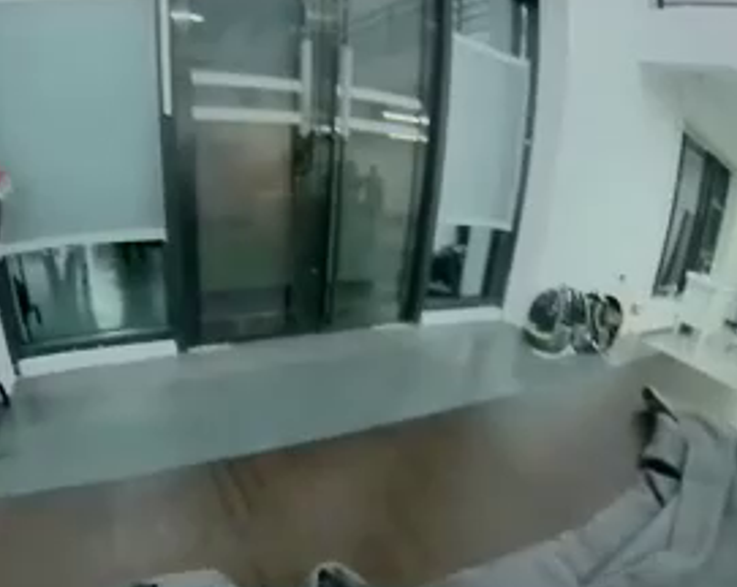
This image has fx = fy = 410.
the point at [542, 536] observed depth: 26 centimeters
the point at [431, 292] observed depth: 317 centimeters
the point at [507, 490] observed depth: 30 centimeters
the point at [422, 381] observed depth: 219 centimeters
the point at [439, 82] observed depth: 258 centimeters
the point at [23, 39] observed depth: 134 centimeters
